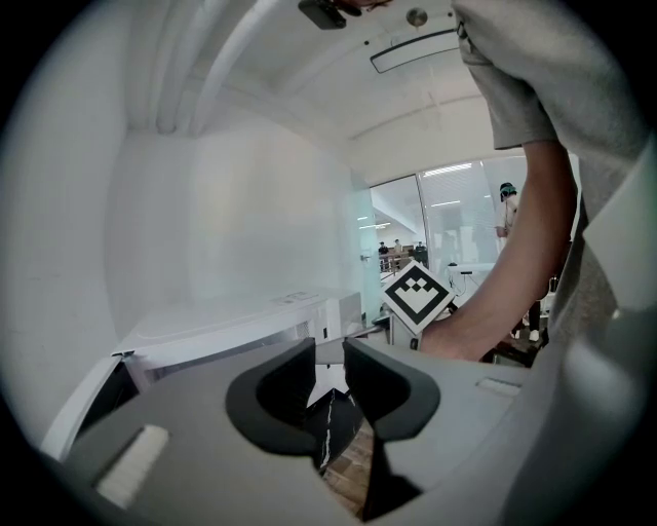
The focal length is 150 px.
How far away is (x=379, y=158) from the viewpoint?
8.341ft

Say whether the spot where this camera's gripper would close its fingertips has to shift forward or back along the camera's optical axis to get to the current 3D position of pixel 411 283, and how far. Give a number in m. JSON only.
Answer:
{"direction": "forward", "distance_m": 0.050}

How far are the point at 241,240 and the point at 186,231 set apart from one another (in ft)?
1.242

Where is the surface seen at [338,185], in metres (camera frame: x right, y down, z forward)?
(0.141, -1.031, 1.975)

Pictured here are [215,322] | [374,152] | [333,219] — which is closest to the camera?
[215,322]

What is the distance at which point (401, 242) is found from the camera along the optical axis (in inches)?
126.11

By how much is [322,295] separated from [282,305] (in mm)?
94

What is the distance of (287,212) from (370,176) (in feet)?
7.059

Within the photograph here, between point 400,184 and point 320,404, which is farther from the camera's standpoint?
point 400,184

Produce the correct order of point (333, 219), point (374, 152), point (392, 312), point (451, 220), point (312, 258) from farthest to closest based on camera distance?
point (374, 152) → point (451, 220) → point (333, 219) → point (312, 258) → point (392, 312)

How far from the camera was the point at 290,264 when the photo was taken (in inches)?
52.65

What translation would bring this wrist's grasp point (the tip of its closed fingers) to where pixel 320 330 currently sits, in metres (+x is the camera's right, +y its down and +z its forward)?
(-0.022, 0.085, 0.185)

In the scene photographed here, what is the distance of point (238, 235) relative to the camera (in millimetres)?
1017

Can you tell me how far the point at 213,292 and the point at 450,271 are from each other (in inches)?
112.15

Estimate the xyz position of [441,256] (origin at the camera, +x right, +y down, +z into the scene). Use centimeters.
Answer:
(191.4, -8.5, 226.0)

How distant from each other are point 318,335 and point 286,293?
0.136 m

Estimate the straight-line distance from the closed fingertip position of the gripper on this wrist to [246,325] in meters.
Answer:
0.160

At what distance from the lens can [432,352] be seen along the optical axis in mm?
122

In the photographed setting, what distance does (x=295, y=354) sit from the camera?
0.081 meters

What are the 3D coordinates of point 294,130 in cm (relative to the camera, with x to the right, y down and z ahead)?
(-40.0, -155.2, 150.1)

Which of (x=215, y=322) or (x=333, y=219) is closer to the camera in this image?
(x=215, y=322)

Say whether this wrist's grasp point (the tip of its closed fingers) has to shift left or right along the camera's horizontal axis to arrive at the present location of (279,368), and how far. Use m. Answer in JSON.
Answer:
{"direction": "left", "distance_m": 0.032}

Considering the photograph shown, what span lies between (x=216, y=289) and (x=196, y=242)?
32.3 centimetres

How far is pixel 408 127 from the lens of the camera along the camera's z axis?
6.982ft

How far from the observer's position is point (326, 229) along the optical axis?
173.2 cm

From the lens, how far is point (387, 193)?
112.91 inches
